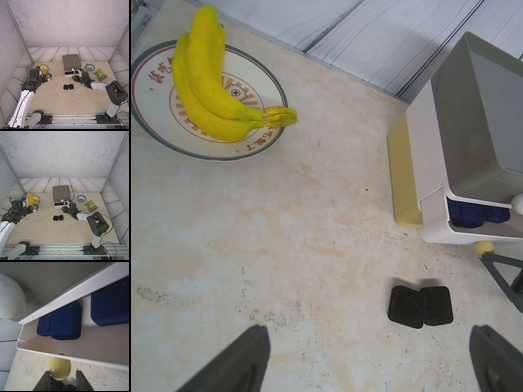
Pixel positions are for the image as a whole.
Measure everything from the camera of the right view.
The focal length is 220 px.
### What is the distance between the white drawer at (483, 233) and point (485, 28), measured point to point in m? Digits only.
0.373

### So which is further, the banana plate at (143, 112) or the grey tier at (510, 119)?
banana plate

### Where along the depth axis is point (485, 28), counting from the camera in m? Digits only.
0.391

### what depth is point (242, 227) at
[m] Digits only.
0.330

